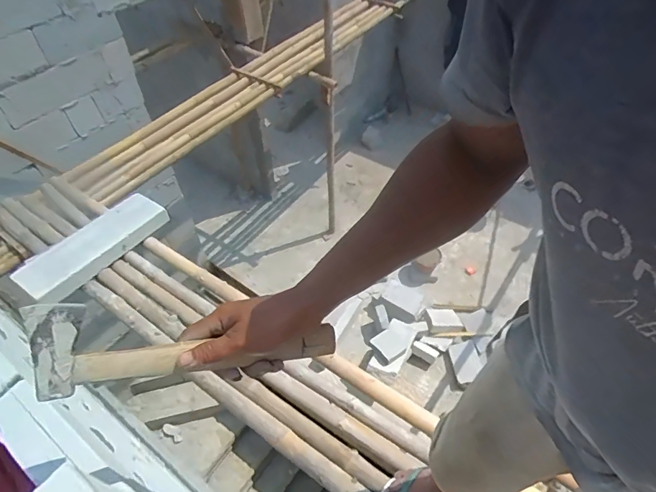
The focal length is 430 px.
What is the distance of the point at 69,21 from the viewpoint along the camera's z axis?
1890 millimetres

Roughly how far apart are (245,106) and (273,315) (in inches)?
91.51

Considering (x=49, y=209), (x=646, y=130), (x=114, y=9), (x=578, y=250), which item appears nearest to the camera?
(x=646, y=130)

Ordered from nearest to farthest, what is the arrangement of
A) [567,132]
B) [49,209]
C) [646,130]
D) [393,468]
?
1. [646,130]
2. [567,132]
3. [393,468]
4. [49,209]

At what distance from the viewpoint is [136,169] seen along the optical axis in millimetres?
2064

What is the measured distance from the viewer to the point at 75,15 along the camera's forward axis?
189.6 centimetres

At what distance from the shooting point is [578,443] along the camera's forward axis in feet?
1.61

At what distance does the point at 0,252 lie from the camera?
1.71m

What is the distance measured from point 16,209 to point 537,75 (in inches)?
79.22

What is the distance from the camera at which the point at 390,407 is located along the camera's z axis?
4.416 ft

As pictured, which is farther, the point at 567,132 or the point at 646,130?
the point at 567,132

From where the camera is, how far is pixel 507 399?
59.3 centimetres

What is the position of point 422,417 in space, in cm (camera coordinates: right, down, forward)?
(29.7, 54.0, 133.6)

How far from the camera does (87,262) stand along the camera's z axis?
5.179 ft

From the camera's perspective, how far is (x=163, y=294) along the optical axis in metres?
1.57

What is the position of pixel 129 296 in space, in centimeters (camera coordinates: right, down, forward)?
(-70.9, 18.1, 152.0)

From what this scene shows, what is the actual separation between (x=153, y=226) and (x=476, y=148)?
1556mm

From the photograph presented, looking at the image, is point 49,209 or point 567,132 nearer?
point 567,132

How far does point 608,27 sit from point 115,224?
1775mm

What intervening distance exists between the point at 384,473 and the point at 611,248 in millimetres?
1164

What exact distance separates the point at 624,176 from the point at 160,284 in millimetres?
1629

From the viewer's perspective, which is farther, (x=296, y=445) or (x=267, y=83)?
(x=267, y=83)

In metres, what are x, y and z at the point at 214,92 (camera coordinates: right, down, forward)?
(-0.669, -0.908, 2.522)
